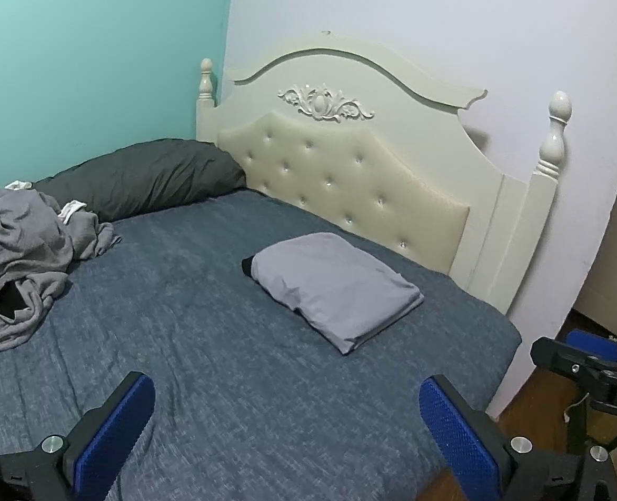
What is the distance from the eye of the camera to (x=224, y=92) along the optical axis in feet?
4.523

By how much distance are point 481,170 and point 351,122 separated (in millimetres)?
401

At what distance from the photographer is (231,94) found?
1.227 meters

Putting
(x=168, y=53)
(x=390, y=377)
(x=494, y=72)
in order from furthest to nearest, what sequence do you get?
(x=168, y=53) → (x=494, y=72) → (x=390, y=377)

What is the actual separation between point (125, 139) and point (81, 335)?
1013 mm

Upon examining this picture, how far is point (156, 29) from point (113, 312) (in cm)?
123.1

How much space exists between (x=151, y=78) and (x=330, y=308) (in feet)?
4.147

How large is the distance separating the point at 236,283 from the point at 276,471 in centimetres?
47.5

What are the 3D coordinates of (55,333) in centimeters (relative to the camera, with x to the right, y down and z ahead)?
(-52.2, 16.3, 49.8)

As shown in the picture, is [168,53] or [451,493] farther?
[168,53]

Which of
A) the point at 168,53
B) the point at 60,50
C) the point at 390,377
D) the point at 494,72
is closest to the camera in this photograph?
the point at 390,377

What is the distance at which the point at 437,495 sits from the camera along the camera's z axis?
2.270ft

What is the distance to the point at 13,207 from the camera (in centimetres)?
56.0

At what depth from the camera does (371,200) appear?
92.6 centimetres

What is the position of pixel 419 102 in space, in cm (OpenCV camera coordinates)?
(29.3, -38.7, 74.5)

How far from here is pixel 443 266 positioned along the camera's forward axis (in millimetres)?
828

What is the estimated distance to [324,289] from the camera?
26.03 inches

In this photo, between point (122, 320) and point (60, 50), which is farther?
point (60, 50)

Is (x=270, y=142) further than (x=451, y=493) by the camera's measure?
Yes

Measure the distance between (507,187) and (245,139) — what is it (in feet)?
3.139

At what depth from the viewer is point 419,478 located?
36.0 cm

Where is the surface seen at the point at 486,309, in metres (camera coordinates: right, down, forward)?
(0.442, 0.138, 0.700)

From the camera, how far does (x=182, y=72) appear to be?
125.5cm
